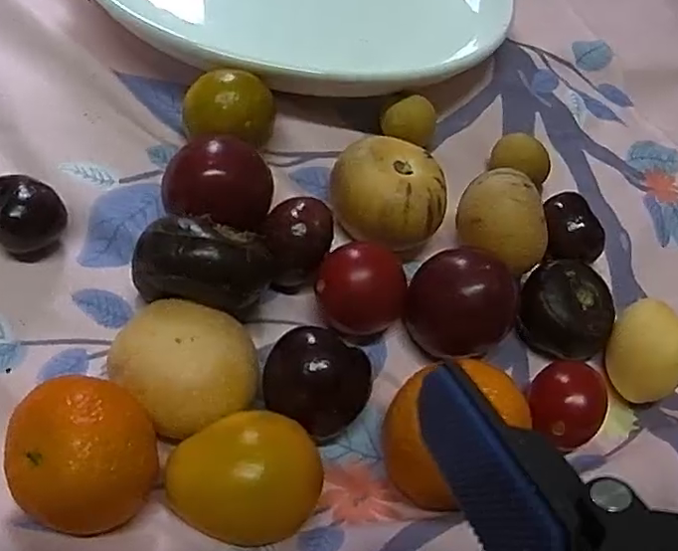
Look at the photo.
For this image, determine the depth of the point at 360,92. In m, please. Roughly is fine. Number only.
0.26
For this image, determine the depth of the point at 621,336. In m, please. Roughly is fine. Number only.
0.22
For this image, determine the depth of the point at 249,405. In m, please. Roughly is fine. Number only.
0.18
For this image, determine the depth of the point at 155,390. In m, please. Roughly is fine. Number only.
0.17
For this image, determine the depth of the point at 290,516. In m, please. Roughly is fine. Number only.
0.16
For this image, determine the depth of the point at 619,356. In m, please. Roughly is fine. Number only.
0.22
